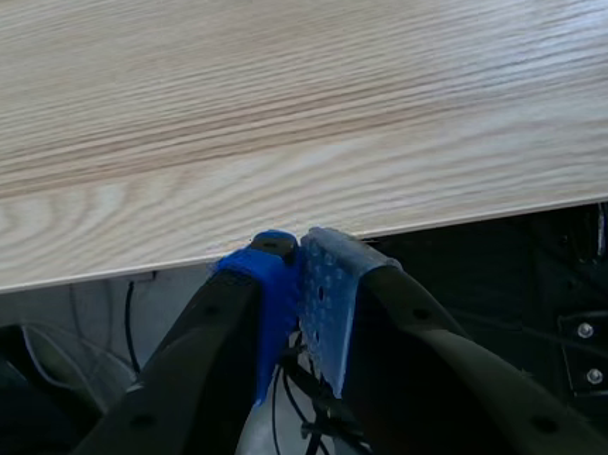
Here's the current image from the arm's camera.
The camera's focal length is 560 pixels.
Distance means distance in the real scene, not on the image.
> Between point (504,93) and point (277,16), how far is it?
0.087 m
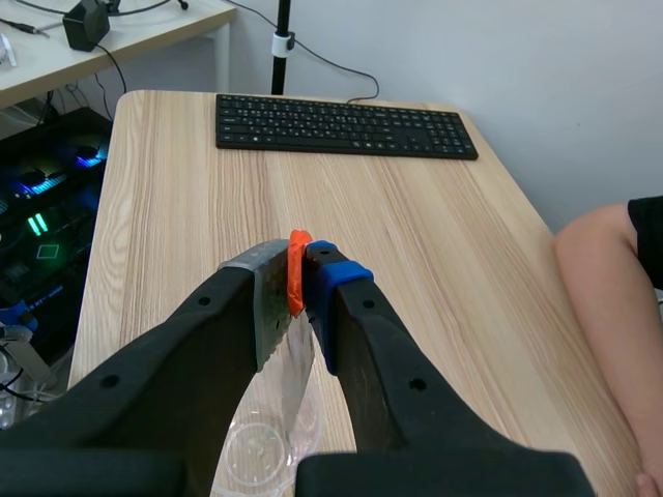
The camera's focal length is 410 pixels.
> Between point (381,154) and point (585,459), how far is it?
0.452 m
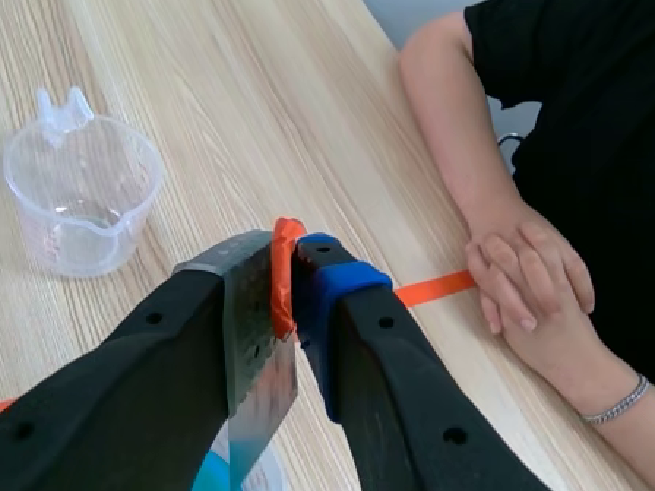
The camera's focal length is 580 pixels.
> Between point (69,442) and point (413,294), how far is it?
0.474 m
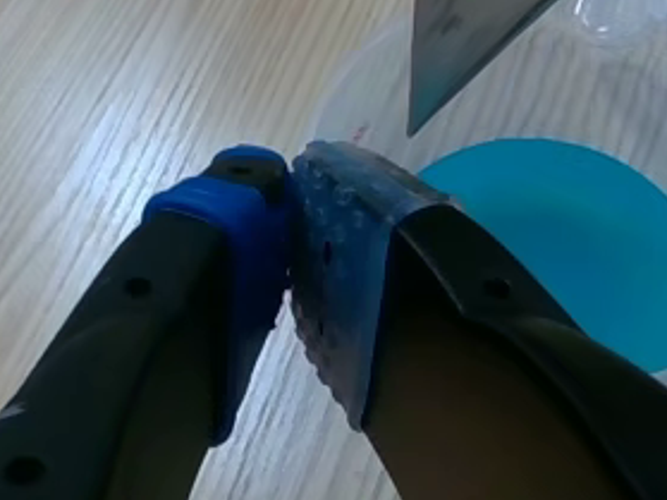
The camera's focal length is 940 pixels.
> Between point (17,154) and point (460,376), how far is it?
0.250 m
